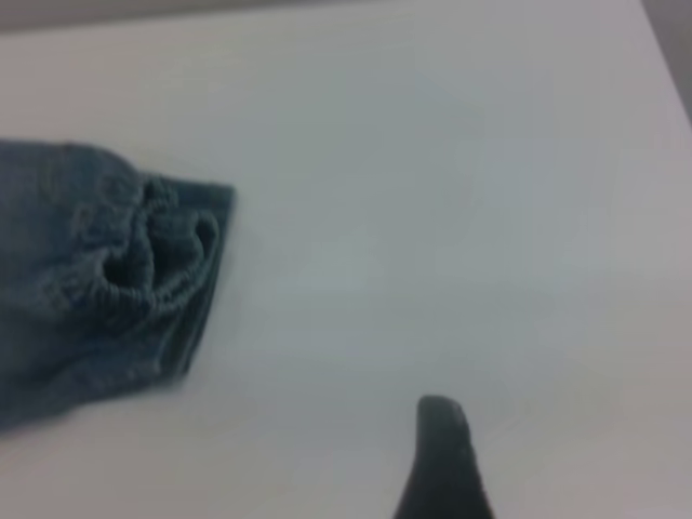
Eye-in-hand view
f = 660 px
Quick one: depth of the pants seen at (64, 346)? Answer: The distance from the camera to the pants seen at (64, 346) is 456 millimetres.
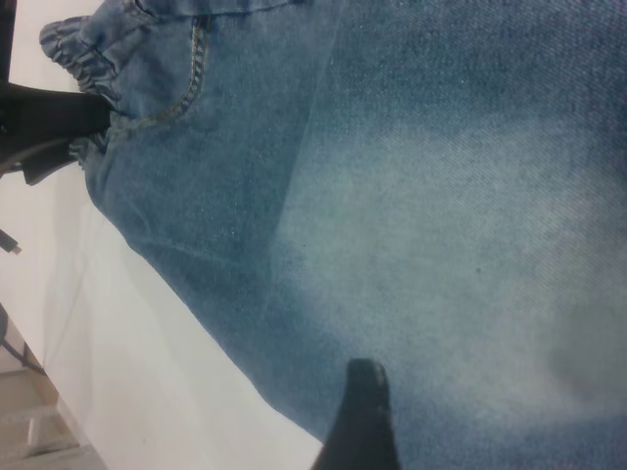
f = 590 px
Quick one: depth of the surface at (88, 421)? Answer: The distance from the camera to the surface at (88, 421) is 531 millimetres.
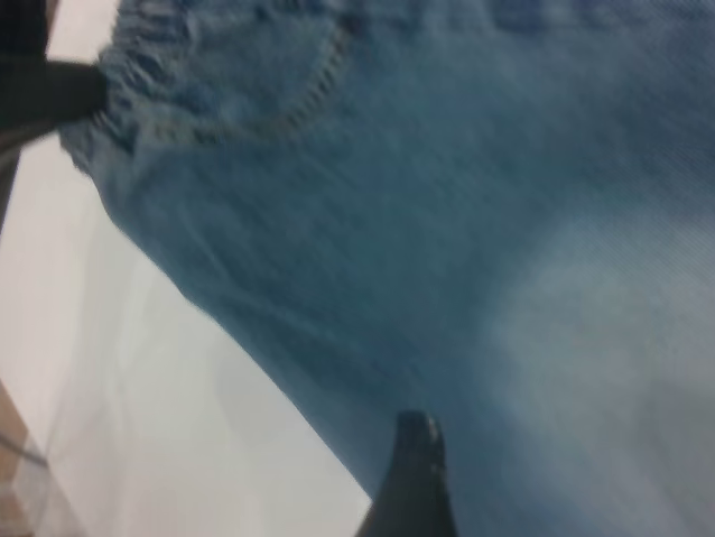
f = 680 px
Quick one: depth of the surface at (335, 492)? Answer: The distance from the camera to the surface at (335, 492) is 320 millimetres.
